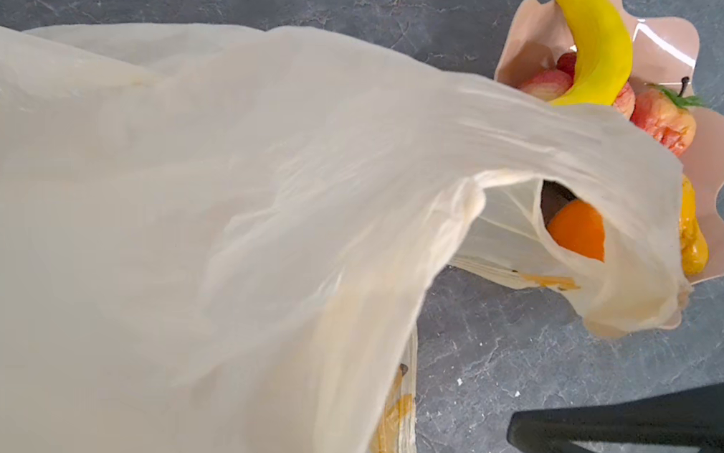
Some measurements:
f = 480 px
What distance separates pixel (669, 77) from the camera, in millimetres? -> 450 millimetres
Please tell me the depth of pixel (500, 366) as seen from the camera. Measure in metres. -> 0.385 metres
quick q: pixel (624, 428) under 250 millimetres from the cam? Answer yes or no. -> yes
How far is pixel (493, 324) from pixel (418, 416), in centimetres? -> 9.2 centimetres
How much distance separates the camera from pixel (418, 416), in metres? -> 0.347 metres
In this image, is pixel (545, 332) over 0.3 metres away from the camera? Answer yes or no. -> yes
